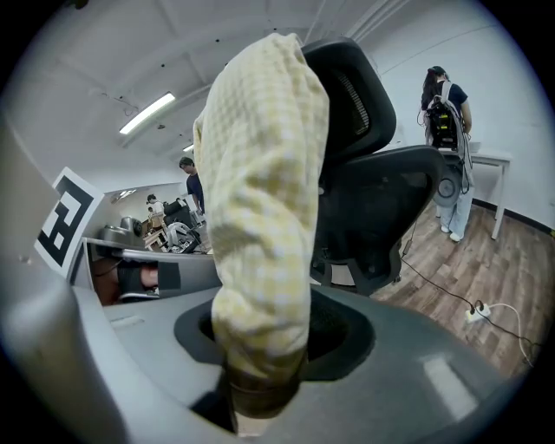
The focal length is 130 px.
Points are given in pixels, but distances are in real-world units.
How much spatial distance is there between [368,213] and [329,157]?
0.166 m

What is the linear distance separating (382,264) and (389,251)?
0.247 ft

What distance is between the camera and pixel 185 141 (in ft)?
12.630

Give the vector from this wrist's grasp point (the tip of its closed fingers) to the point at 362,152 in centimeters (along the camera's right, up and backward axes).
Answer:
(14.0, 15.5, -5.9)

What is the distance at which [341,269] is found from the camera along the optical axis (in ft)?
1.467

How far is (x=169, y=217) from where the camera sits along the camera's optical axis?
5.983ft

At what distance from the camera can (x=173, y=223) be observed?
5.475ft

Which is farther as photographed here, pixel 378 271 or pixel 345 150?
pixel 378 271

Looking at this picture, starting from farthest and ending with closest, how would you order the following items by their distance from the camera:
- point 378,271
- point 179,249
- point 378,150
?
point 179,249 → point 378,271 → point 378,150

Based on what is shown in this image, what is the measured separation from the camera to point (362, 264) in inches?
17.36

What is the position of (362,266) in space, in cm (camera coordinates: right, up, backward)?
(34.6, -18.8, -44.1)

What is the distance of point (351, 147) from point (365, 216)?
17.0cm

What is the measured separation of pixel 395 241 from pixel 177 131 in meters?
5.229

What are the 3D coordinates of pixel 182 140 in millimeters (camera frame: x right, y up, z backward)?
(-3323, 2814, -3719)

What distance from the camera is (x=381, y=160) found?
15.3cm

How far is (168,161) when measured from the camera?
13.806 ft

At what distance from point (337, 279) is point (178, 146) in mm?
5984

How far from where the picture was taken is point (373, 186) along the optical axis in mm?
192

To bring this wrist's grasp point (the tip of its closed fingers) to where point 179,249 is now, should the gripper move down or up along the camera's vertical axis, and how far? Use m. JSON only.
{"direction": "down", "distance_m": 0.384}

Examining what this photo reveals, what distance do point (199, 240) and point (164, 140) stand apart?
3.941 m

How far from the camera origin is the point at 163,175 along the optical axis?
12.365 ft

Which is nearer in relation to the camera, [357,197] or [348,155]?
[348,155]

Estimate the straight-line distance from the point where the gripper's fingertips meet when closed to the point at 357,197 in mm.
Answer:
223

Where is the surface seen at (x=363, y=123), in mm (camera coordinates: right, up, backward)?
(121, 130, -134)

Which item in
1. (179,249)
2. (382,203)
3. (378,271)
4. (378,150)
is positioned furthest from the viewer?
(179,249)
